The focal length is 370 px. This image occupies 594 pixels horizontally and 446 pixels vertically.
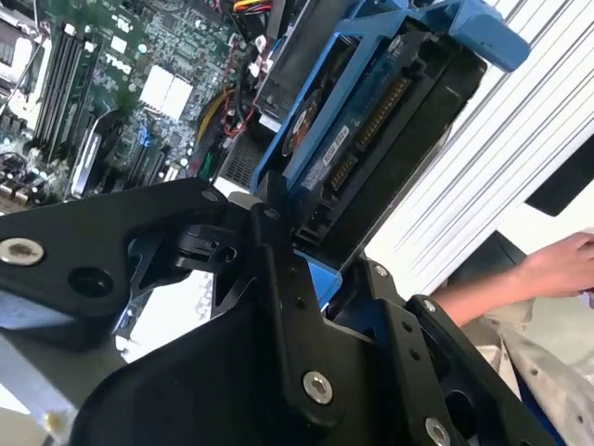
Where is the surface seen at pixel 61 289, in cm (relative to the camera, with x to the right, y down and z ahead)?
(-4.0, 1.1, 6.2)

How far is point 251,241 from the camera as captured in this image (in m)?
0.102

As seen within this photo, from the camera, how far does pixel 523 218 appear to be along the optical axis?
60.5 centimetres

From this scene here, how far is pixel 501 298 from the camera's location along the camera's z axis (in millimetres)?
643

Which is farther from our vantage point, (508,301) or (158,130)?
(508,301)

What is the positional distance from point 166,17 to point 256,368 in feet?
1.259

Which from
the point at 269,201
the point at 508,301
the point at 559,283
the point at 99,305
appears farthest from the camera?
the point at 508,301

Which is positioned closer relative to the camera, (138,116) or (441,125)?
(441,125)

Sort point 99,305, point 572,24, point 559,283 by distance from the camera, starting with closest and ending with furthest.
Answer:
point 99,305 → point 572,24 → point 559,283

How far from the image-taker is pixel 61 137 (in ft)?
1.322

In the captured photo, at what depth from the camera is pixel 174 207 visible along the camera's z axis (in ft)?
0.307

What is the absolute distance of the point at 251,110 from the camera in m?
0.334

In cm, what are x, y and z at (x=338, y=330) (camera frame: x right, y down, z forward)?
(1.0, 2.6, 8.7)

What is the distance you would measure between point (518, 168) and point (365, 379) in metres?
0.469

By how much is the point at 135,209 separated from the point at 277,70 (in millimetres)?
197

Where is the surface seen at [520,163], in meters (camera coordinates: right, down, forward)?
(0.277, -0.072, 0.451)

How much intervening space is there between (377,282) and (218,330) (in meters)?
0.056

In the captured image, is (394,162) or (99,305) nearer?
(99,305)

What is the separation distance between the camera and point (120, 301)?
66mm

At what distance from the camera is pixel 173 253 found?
0.098 meters

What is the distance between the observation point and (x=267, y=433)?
0.061 metres

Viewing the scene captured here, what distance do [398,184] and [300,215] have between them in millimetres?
32

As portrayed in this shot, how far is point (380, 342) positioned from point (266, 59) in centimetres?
30.1
